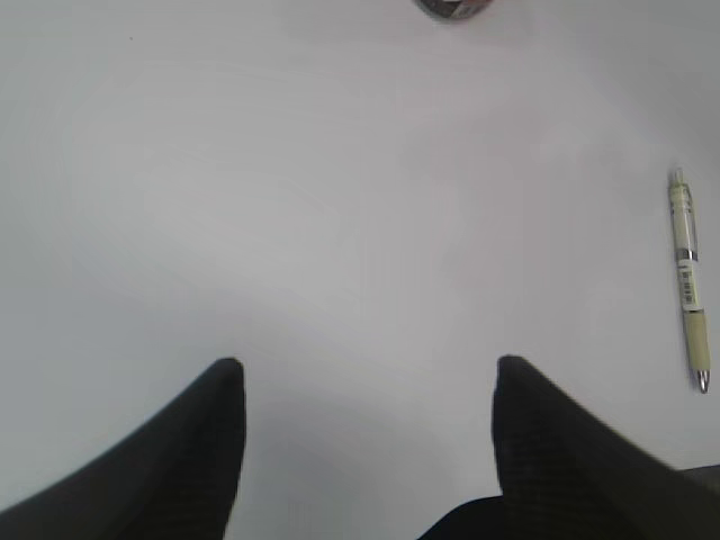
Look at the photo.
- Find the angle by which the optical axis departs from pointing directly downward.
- 13°
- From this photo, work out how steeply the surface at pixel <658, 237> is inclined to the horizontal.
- 0°
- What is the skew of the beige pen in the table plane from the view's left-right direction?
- 86°
